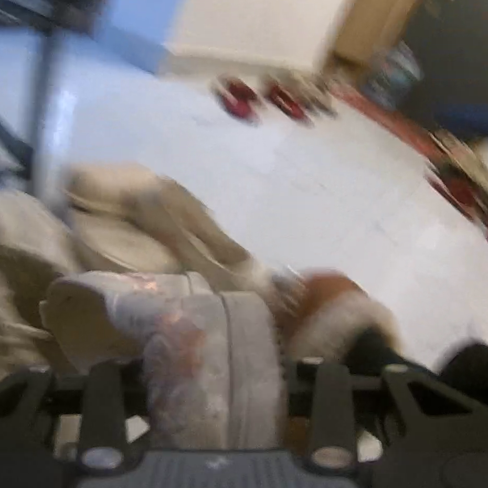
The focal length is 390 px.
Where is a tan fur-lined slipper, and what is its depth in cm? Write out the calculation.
Location: (101, 188)
Edge pixels: (66, 189), (146, 189)
Size in pixels = 146 - 66 = 80 px
Physical size ≈ 10.2 cm
Depth = focal length × physical size / size in pixels = 390 × 10.2 / 80 = 49.7 cm
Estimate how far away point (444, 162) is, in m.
1.53
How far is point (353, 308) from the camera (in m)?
0.41
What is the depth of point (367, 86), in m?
2.38
